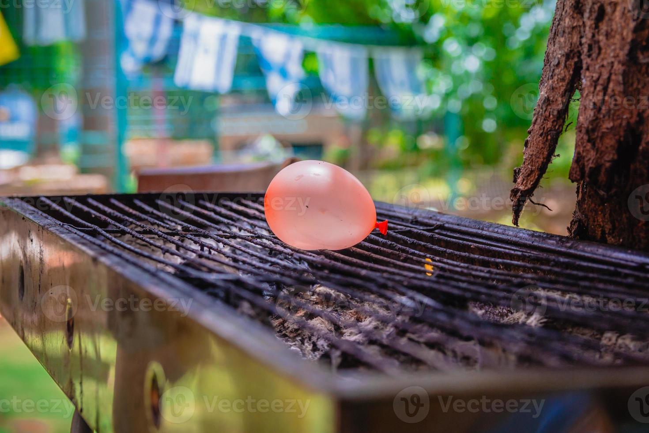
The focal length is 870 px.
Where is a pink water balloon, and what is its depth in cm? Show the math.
Pixel: (319, 207)
Opposite edges: (266, 194), (386, 222)
Size in the image = √((386 - 266)² + (222 - 194)²) = 123 px
Real size ≈ 9.0 cm
Depth = focal length × real size / size in the image = 870 × 9.0 / 123 = 63.7 cm
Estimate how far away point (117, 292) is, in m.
0.57
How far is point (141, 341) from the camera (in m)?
0.56
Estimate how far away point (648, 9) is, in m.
0.60
